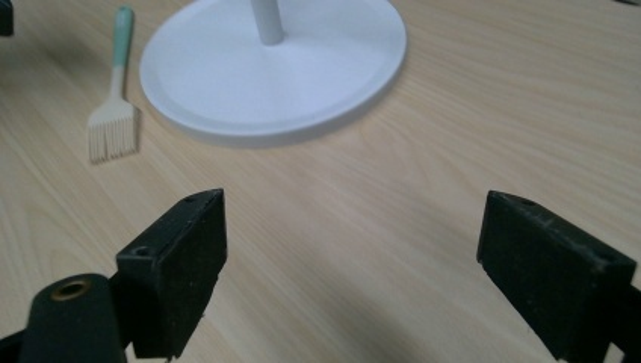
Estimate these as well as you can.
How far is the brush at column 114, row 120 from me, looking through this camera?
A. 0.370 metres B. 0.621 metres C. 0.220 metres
C.

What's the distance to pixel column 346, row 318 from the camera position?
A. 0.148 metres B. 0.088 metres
A.

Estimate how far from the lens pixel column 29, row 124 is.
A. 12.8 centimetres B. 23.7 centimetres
B.

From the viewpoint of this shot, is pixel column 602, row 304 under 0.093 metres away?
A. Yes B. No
A.

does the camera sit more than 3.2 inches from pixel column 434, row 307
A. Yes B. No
A.

